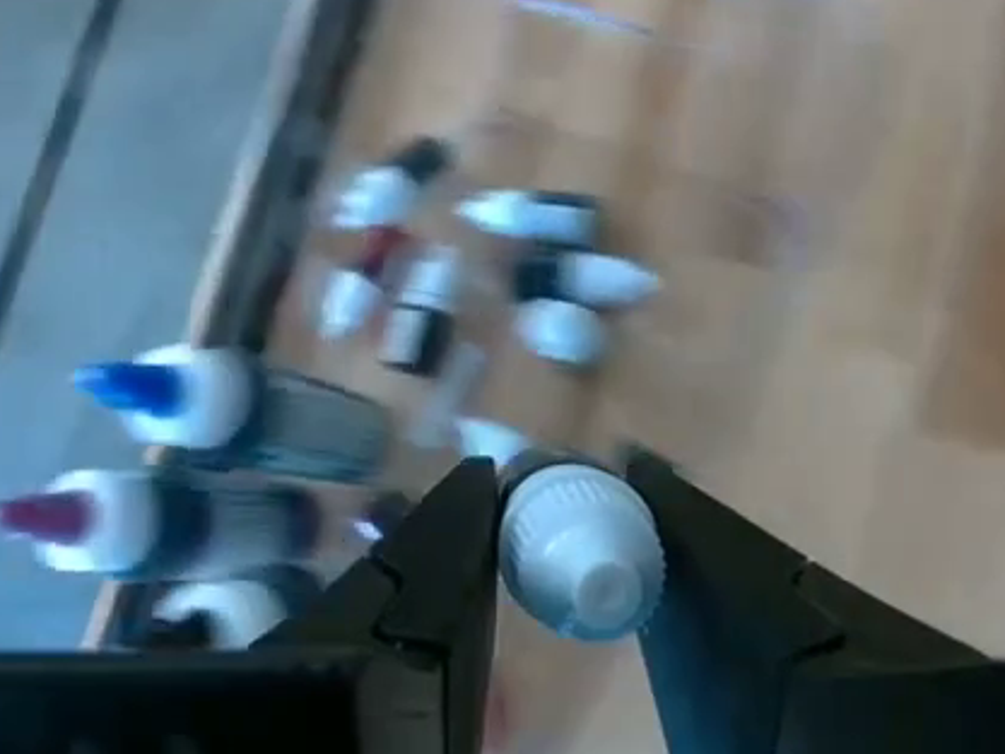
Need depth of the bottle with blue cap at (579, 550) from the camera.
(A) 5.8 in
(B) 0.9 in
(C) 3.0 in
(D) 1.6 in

(C) 3.0 in

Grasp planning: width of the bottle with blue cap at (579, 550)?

0.7 in

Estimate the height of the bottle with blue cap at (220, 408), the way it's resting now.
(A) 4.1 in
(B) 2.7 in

(A) 4.1 in

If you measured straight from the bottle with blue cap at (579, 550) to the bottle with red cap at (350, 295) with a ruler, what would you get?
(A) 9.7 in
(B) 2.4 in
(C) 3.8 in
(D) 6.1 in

(A) 9.7 in

